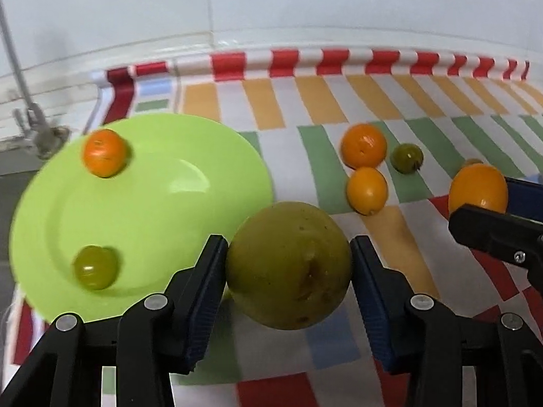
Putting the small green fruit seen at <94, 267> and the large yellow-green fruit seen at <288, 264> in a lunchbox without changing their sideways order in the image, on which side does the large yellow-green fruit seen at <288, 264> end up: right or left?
right

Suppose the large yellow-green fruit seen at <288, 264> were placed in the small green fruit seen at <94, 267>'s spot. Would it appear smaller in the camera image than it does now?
yes

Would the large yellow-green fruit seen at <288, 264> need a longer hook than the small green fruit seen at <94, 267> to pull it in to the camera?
no

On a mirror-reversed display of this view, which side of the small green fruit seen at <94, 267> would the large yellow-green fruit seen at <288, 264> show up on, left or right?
left

